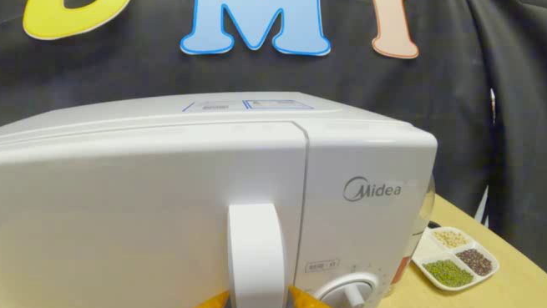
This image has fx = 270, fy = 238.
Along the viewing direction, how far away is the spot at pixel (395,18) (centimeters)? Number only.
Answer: 63.6
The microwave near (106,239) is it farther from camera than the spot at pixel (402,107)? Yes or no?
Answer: no
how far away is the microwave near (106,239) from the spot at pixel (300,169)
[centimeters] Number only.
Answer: 10.3
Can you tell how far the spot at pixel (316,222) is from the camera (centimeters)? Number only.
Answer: 12.5
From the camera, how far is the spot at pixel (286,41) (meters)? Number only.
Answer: 0.583
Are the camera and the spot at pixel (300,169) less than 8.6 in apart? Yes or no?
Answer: yes
